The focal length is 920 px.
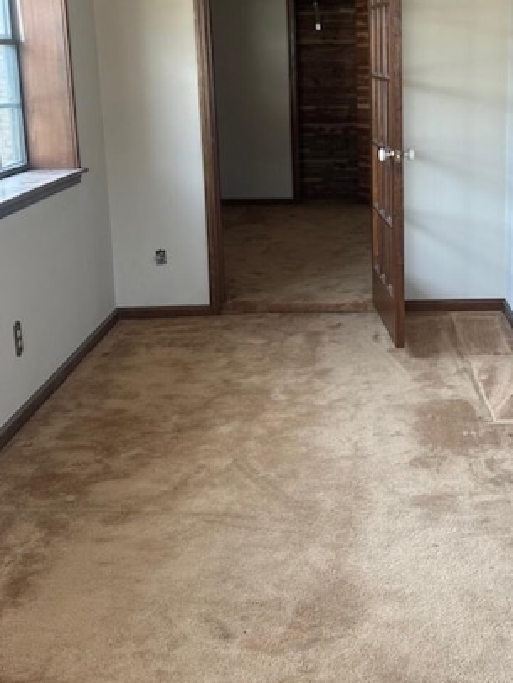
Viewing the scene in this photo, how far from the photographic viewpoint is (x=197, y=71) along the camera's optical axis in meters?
4.75

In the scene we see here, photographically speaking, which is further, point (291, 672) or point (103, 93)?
point (103, 93)

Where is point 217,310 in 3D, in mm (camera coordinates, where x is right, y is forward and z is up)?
(-205, 5113, 178)

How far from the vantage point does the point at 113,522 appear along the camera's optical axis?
2.96m

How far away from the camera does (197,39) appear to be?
4.70 m

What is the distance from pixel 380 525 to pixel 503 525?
0.37 metres

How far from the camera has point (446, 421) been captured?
3.54 metres

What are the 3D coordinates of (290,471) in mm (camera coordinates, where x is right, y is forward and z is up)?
(122, 3203, -443)

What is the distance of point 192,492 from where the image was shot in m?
3.11

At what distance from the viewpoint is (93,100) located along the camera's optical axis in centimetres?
470

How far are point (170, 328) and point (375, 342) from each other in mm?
1112

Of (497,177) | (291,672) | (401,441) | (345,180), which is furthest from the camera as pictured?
(345,180)

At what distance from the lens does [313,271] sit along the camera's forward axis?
5.88 meters

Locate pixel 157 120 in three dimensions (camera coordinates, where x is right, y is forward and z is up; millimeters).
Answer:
(-518, 4841, 1170)

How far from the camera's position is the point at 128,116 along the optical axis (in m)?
4.85

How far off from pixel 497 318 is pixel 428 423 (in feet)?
4.91

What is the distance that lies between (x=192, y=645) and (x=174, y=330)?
2.69m

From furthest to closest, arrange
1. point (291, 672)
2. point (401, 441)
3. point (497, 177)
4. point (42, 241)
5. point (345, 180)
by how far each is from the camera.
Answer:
1. point (345, 180)
2. point (497, 177)
3. point (42, 241)
4. point (401, 441)
5. point (291, 672)

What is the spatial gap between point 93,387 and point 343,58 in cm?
514

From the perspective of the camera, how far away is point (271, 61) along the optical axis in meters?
8.08

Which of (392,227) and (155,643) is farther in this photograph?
(392,227)

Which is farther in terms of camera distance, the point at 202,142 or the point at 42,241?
the point at 202,142

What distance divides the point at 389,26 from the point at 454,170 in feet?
3.44
